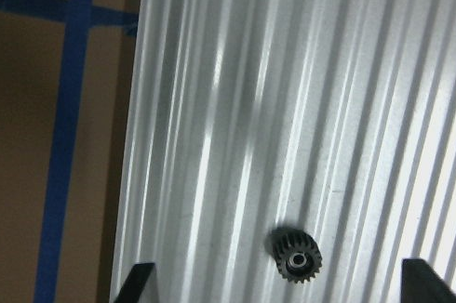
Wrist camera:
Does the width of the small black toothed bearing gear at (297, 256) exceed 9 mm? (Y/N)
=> Y
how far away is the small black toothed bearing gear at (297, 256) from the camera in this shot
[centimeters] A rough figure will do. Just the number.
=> 21
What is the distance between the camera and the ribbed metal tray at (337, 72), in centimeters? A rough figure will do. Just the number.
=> 20
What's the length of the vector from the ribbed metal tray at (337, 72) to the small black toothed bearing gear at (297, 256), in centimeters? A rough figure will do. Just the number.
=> 9
